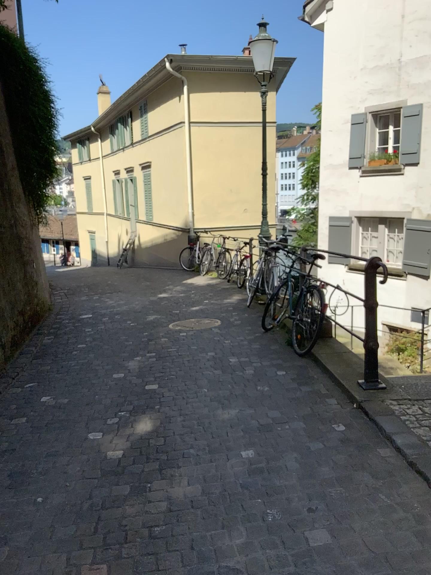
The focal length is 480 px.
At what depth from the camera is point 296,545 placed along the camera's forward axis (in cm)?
200

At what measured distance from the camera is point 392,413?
3.12 metres

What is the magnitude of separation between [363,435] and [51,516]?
1.78m

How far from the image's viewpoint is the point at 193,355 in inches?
195

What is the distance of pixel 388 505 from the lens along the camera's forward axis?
2219mm

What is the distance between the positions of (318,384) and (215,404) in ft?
2.86

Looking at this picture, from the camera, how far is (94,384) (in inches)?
165

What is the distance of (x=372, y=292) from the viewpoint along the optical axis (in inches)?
134

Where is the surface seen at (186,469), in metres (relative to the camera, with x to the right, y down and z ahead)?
(-0.17, 1.02, 2.68)

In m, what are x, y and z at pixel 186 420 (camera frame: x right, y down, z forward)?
(-0.21, 0.92, 3.32)

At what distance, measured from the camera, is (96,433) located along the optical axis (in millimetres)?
3203

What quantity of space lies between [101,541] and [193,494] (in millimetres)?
504

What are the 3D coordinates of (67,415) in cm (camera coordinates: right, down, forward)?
(-109, 95, 354)

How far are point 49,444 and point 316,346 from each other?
2.71 metres

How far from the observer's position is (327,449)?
277cm

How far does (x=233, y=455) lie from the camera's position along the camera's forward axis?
110 inches
